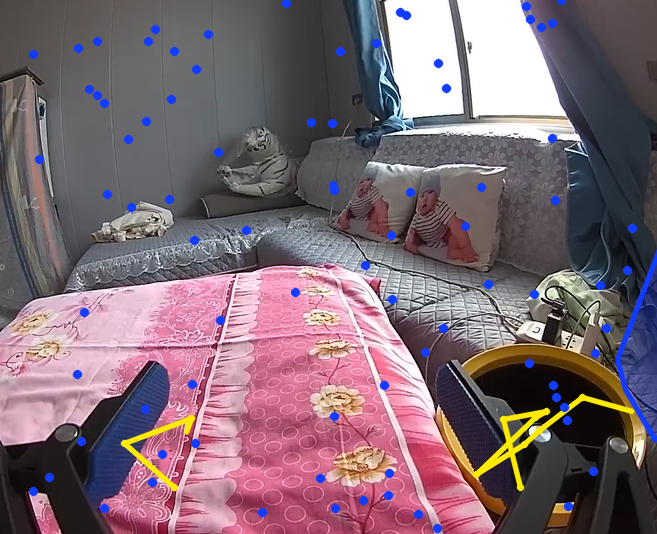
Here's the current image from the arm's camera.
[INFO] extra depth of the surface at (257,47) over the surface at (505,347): 178.0 centimeters
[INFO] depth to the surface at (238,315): 47.8 centimeters
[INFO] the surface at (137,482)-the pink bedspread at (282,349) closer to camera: the surface at (137,482)
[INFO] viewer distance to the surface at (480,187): 104.0 centimeters
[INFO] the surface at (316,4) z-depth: 228.3 centimeters
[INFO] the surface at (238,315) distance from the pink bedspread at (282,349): 12.7 centimeters
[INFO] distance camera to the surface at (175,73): 194.8 centimeters
